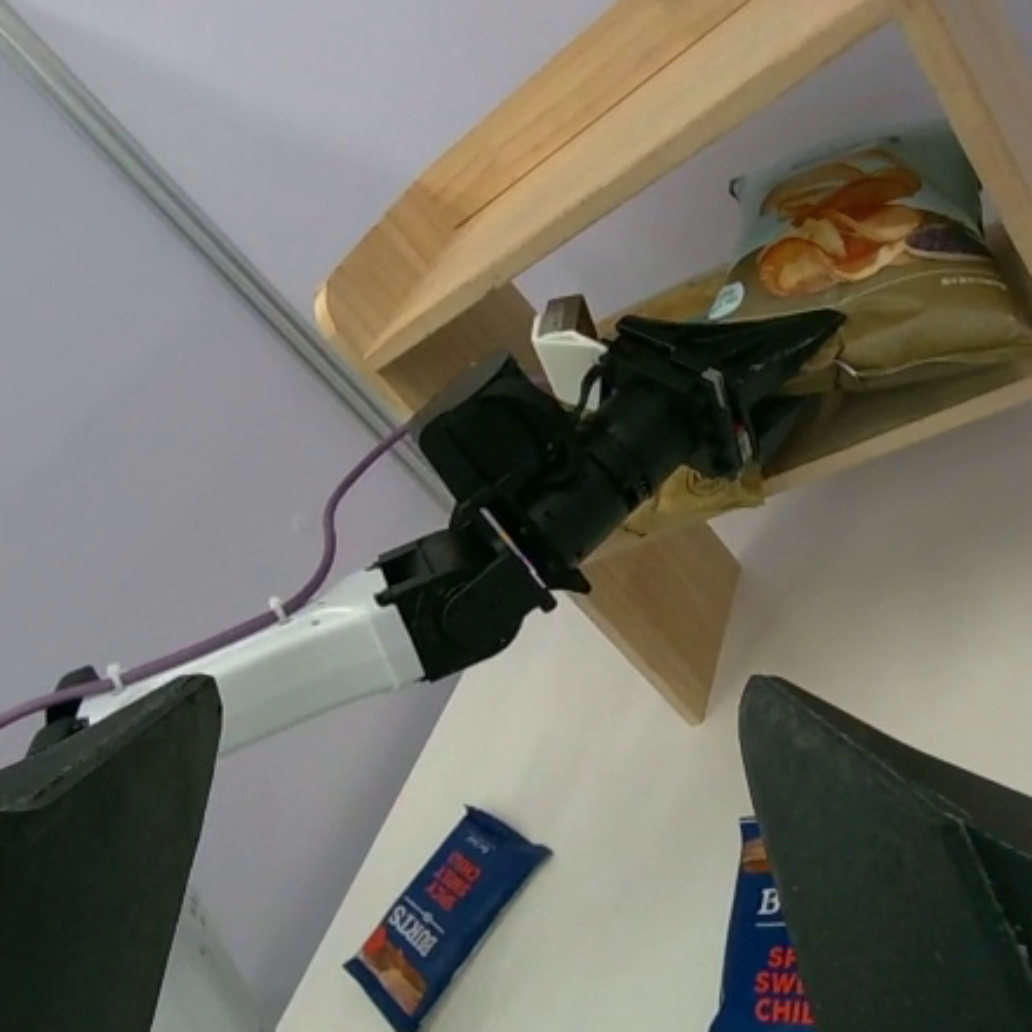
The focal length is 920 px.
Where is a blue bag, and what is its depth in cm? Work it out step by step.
Location: (412, 957)
Edge pixels: (376, 1002), (508, 828)
Size in the image = sqrt((508 - 376)**2 + (1002 - 828)**2) = 218 px
Actual size ~ 19.1 cm
Distance = focal length * actual size / size in the image = 920 * 19.1 / 218 = 80.6 cm
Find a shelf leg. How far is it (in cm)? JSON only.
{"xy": [972, 57], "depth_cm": 41.1}
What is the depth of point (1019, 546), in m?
0.700
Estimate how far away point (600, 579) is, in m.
0.758
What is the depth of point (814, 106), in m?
0.728
